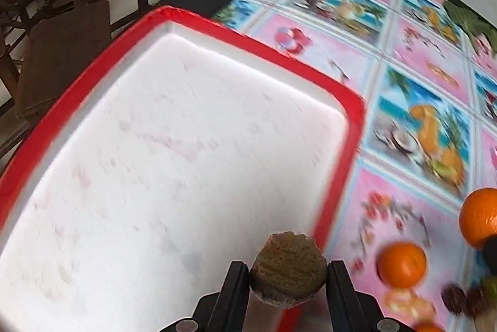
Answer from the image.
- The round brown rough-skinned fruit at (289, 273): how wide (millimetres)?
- Around 29 millimeters
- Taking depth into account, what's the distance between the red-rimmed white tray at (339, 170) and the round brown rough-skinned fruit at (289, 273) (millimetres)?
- Around 128 millimeters
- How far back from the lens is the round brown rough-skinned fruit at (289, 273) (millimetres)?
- Around 111 millimeters
